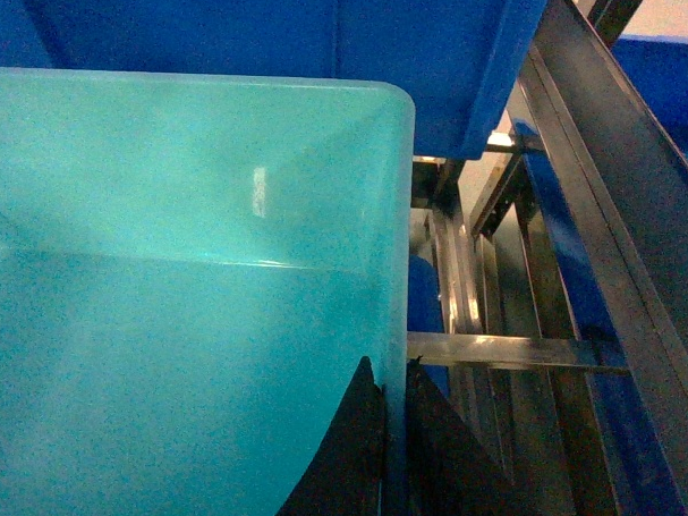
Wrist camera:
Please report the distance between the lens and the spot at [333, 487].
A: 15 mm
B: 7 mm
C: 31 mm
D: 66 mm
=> D
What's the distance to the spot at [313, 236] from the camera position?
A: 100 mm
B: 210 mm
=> B
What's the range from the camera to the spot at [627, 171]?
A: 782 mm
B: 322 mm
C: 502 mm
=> B
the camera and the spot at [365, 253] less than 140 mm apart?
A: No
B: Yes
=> A
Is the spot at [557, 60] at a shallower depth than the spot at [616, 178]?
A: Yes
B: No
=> B
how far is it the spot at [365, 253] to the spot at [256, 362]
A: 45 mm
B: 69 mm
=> B
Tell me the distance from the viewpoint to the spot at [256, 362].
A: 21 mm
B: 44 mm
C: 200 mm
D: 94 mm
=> C
